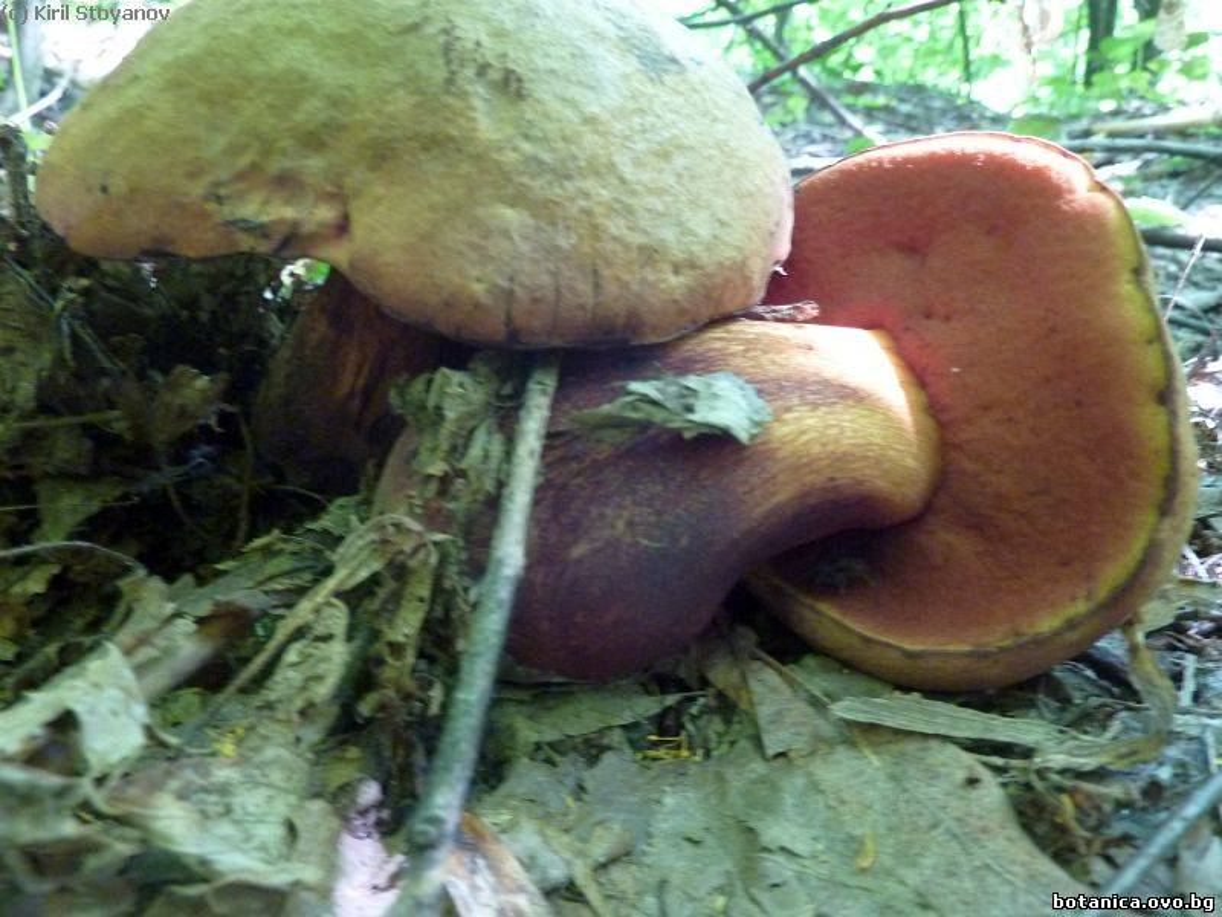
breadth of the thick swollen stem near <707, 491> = 4.3 centimeters
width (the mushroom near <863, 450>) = 9.9 centimeters
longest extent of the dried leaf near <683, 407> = 3.3 centimeters
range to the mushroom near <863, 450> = 25.4 centimeters
